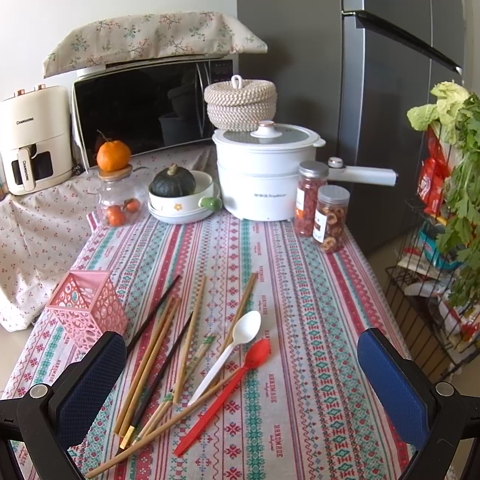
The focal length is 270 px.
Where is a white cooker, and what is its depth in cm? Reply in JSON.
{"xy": [257, 164], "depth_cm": 51.5}
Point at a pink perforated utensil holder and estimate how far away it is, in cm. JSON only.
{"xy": [91, 314], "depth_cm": 28.5}
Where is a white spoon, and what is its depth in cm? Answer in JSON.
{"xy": [247, 327], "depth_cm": 37.0}
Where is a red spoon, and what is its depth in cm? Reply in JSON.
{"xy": [259, 352], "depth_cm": 33.8}
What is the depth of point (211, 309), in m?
0.415
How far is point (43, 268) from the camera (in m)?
0.684
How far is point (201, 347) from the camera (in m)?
0.353
